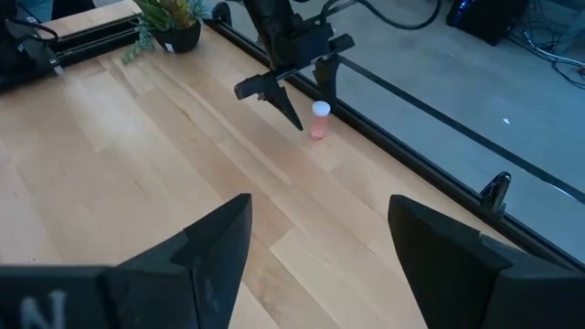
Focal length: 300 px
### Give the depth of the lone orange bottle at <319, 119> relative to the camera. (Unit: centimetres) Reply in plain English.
The camera is separated from the lone orange bottle at <319, 119> by 44.5 centimetres.

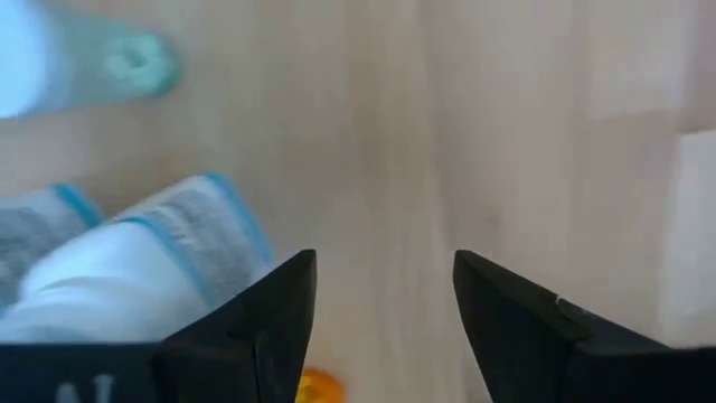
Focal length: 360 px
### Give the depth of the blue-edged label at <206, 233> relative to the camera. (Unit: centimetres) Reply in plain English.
The camera is separated from the blue-edged label at <206, 233> by 10.4 centimetres.

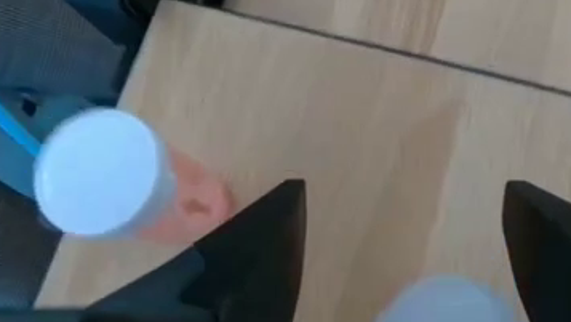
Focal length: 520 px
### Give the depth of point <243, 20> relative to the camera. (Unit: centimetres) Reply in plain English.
The camera is separated from point <243, 20> by 18.2 centimetres.

